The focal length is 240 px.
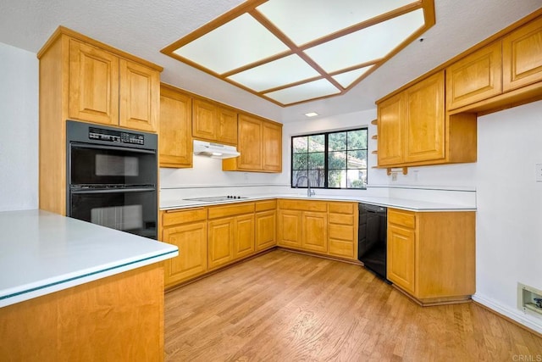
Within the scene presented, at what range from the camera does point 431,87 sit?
8.05ft

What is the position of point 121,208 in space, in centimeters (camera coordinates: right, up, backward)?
(-129, -23, -211)

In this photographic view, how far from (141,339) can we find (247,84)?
2.54 metres

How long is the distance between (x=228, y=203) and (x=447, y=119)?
2.53 m

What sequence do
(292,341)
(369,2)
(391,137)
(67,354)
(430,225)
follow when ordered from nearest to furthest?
(67,354), (369,2), (292,341), (430,225), (391,137)

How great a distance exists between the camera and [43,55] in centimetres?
201

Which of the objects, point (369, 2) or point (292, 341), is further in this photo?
point (292, 341)

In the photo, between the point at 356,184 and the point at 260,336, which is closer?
the point at 260,336

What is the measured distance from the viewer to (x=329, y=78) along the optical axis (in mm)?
2564

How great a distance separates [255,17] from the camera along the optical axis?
63.1 inches

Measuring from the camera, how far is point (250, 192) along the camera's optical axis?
439 centimetres

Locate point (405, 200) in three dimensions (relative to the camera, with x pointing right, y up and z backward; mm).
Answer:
(1680, -244, -3057)

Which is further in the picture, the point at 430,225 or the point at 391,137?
the point at 391,137

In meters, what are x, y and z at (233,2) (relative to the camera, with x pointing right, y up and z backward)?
(-0.23, 1.07, -1.48)

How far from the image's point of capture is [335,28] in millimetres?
1715

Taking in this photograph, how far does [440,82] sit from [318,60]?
122cm

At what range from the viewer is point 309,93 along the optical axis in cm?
305

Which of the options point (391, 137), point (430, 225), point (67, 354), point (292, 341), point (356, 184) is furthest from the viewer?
point (356, 184)

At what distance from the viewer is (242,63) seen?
2.25 meters

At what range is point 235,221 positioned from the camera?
130 inches

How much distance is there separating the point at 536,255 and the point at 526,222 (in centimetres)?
26

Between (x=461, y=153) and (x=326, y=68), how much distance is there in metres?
1.54

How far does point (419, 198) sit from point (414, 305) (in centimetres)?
130
